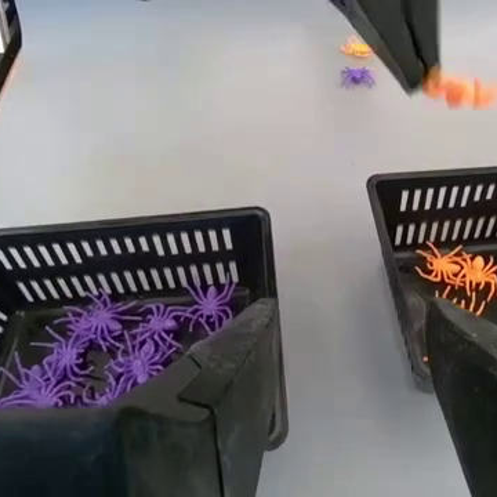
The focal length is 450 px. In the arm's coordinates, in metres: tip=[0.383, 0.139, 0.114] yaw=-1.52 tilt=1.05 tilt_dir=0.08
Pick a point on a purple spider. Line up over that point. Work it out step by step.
Purple spider: pixel (356, 76)
Where the gripper would land: (345, 460)
Offset right in the image ≈ 0.023 m
Offset up in the image ≈ 0.309 m
Image right, in the arm's axes = (cos(yaw), sin(yaw)) = (cos(-1.52), sin(-1.52)) = (0.051, -0.999)
Image up, in the arm's axes = (-sin(yaw), cos(yaw)) = (0.999, 0.051)
Move = offset right × image right + offset up × image up = 0.023 × (0.051, -0.999) + 0.309 × (0.999, 0.051) = (0.310, -0.007) m
Target = tip + move = (0.383, 0.139) + (0.310, -0.007) = (0.693, 0.132) m
Distance to move = √(0.310² + (-0.007)²) = 0.310 m
Lined up before moving (within 0.02 m)? 0.310 ≥ 0.02, so no
